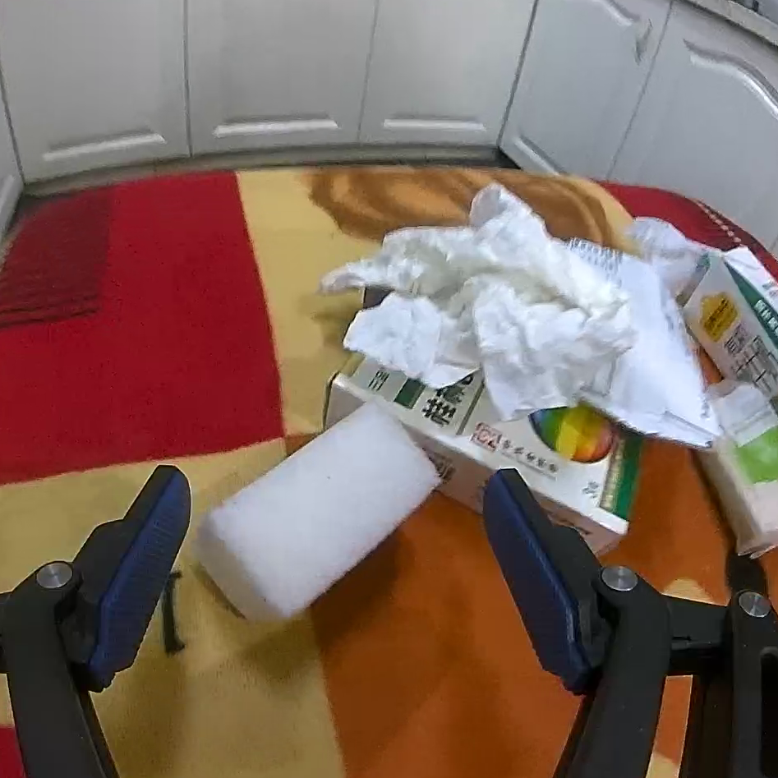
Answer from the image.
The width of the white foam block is 30 millimetres.
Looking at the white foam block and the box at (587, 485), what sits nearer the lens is the white foam block.
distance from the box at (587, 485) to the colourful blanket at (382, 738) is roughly 94 millimetres
